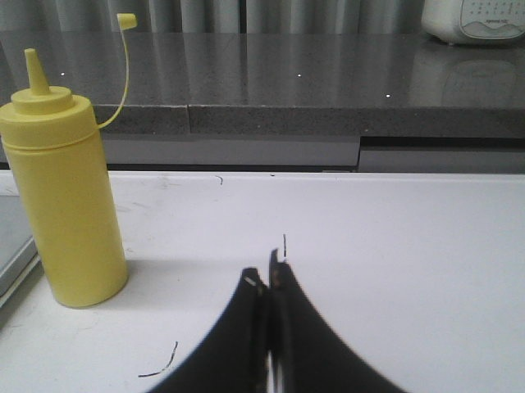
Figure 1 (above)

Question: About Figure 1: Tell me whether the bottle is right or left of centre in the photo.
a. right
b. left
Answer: b

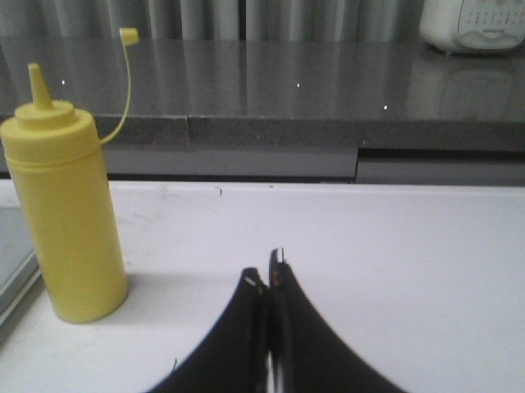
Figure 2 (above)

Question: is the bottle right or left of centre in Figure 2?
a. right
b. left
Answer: b

